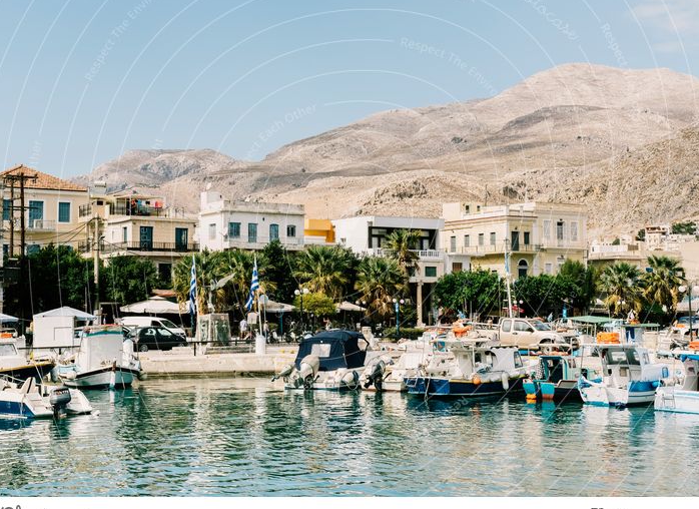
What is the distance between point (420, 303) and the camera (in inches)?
2394

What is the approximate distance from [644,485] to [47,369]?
20.0 metres

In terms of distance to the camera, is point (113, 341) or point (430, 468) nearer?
point (430, 468)

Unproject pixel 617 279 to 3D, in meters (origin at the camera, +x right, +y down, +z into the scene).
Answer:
(14.15, 1.30, 54.33)

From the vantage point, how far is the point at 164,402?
31166 mm

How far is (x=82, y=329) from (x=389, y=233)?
28.9 m

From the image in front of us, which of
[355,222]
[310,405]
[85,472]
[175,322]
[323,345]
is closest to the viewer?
[85,472]

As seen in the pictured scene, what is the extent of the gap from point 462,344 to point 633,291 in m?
23.2

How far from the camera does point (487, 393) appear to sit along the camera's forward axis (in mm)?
33317

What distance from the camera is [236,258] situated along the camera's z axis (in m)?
50.1

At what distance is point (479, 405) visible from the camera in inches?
1241

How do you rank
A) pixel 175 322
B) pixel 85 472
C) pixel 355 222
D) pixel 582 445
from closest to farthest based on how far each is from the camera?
pixel 85 472 < pixel 582 445 < pixel 175 322 < pixel 355 222

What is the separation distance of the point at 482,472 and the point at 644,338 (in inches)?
1011

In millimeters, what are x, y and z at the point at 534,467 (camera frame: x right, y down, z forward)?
(3645, 4198, 20285)

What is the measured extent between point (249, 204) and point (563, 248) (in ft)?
64.8

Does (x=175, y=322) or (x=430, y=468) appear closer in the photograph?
(x=430, y=468)

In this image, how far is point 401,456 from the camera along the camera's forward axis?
21.8m

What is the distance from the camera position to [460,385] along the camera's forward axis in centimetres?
3278

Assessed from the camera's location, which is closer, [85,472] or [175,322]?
[85,472]

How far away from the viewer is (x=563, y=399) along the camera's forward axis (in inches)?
1259

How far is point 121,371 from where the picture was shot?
35.0 metres

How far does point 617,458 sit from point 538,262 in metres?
42.1

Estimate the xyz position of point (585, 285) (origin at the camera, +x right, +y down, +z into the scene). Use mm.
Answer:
(13778, 1785, 60076)
